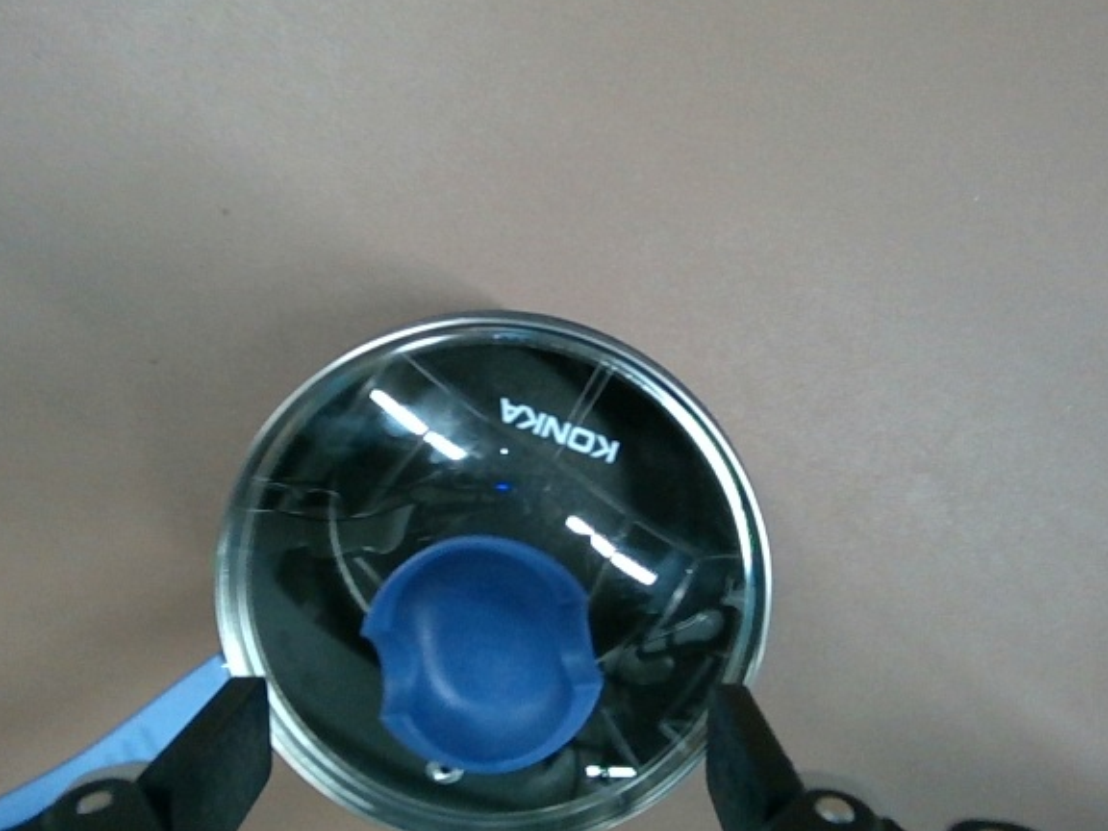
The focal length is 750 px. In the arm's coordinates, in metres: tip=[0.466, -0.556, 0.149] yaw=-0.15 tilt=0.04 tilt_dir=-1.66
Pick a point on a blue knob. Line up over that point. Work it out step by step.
Blue knob: pixel (487, 649)
Going straight down, the gripper lands at: (495, 683)
Gap right in the image ≈ -0.002 m
Gap up in the image ≈ 0.009 m
Image right, in the arm's axes = (cos(yaw), sin(yaw)) = (cos(-0.15), sin(-0.15)) = (0.989, -0.149)
Image up, in the arm's axes = (-sin(yaw), cos(yaw)) = (0.149, 0.989)
Move = gap right × image right + gap up × image up = -0.002 × (0.989, -0.149) + 0.009 × (0.149, 0.989) = (-0.001, 0.009) m
Goal = tip + move = (0.466, -0.556) + (-0.001, 0.009) = (0.465, -0.547) m
Length of the move = √((-0.001)² + 0.009²) = 0.009 m
Already lined up (within 0.02 m)? 0.009 < 0.02, so yes
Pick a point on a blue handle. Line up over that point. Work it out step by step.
Blue handle: pixel (108, 756)
Going straight down, the gripper lands at: (495, 683)
Gap right in the image ≈ -0.128 m
Gap up in the image ≈ -0.045 m
Image right, in the arm's axes = (cos(yaw), sin(yaw)) = (cos(-0.15), sin(-0.15)) = (0.989, -0.149)
Image up, in the arm's axes = (-sin(yaw), cos(yaw)) = (0.149, 0.989)
Move = gap right × image right + gap up × image up = -0.128 × (0.989, -0.149) + (-0.045) × (0.149, 0.989) = (-0.133, -0.025) m
Goal = tip + move = (0.466, -0.556) + (-0.133, -0.025) = (0.333, -0.581) m
Length of the move = √((-0.133)² + (-0.025)²) = 0.135 m
Already lined up (within 0.02 m)? 0.135 ≥ 0.02, so no
